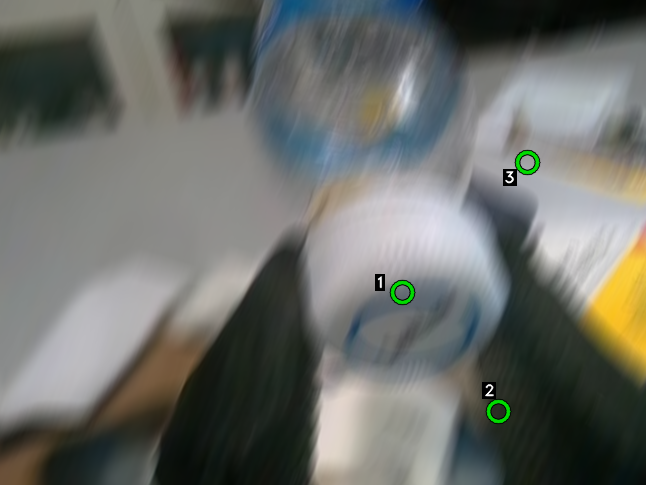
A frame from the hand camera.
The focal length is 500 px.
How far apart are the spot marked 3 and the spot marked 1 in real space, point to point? 0.239 meters.
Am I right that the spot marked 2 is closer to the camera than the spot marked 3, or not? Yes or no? Yes.
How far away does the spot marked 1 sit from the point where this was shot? 0.066 meters.
